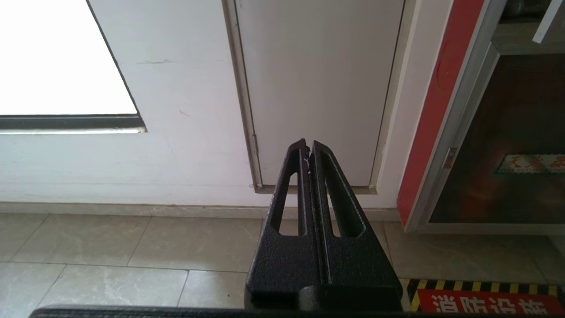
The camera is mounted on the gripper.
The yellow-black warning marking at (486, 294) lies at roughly 1126 mm from the camera.
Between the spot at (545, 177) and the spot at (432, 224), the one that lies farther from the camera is the spot at (432, 224).
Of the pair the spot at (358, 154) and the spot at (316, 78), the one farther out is the spot at (358, 154).
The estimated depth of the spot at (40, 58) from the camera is 1082 mm.
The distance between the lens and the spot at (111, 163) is 1304 mm.
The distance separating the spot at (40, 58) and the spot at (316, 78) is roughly 1047 mm.
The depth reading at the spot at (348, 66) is 968 mm.
